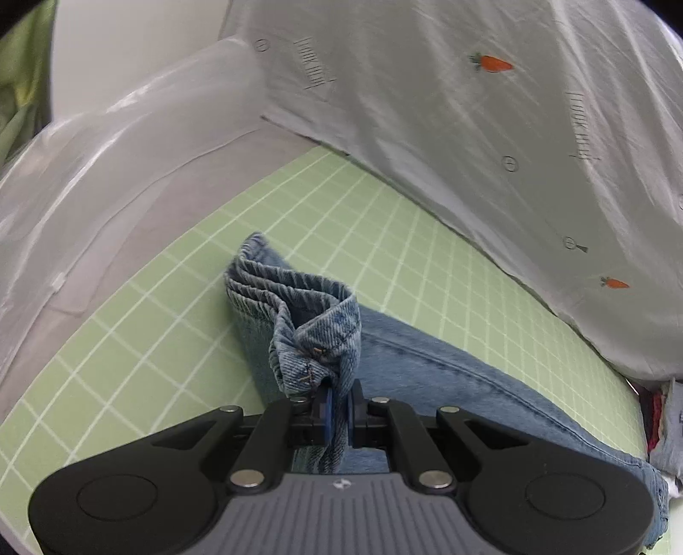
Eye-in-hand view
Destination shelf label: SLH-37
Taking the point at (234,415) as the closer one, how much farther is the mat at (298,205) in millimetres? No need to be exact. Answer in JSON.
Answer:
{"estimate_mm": 293}
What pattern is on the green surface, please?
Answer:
A grid of pale lines
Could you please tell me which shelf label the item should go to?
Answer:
SLH-37
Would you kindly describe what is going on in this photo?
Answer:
A black two-fingered gripper is at the bottom of the view, with a bunched-up piece of blue denim clothing at its fingers. The rest of the denim lies across a green surface. A pale hanging sheet is behind it, and a few more fabric items are at the right edge.
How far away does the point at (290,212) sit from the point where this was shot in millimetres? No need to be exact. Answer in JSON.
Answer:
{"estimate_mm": 365}
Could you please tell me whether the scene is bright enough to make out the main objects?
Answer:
Yes, the scene is well lit and the main objects are easy to make out.
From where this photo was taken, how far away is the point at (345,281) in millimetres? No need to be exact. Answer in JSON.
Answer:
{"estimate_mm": 333}
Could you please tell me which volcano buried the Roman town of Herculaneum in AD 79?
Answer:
Mount Vesuvius
